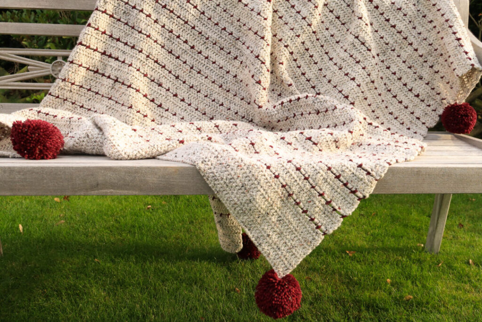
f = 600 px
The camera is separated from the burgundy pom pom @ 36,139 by 1.15 metres.
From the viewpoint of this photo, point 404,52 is 1.56 metres away.
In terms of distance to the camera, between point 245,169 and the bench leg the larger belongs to the bench leg.
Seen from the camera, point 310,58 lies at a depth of 1.56 metres.
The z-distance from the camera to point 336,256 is 1.63 metres.
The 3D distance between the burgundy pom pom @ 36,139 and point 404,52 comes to 0.94 metres.
